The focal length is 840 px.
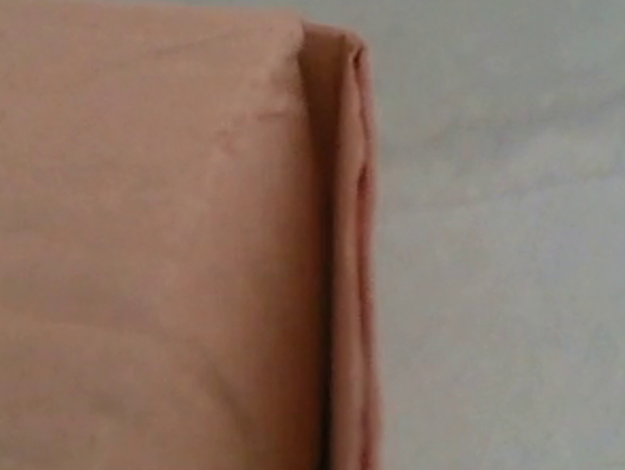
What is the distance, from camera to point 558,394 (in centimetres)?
20.2

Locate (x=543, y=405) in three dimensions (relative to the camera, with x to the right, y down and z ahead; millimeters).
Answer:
(56, 41, 201)

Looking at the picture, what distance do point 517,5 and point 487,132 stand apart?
0.096ft

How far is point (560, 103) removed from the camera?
19.5 cm

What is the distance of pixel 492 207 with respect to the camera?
0.194 m

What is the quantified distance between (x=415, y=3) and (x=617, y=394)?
106 millimetres

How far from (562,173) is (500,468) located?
0.237 ft

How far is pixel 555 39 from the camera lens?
0.194m

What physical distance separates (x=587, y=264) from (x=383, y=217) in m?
0.052

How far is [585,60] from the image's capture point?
195 millimetres

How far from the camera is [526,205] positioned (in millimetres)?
196

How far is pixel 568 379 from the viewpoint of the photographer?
20.2cm

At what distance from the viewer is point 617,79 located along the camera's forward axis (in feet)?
0.647

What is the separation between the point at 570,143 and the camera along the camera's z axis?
0.645 ft

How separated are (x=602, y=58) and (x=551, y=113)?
0.018 meters

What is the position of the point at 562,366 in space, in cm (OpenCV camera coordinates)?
(6.0, 3.2, 20.1)

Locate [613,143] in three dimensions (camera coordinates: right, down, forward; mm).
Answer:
(71, -21, 199)
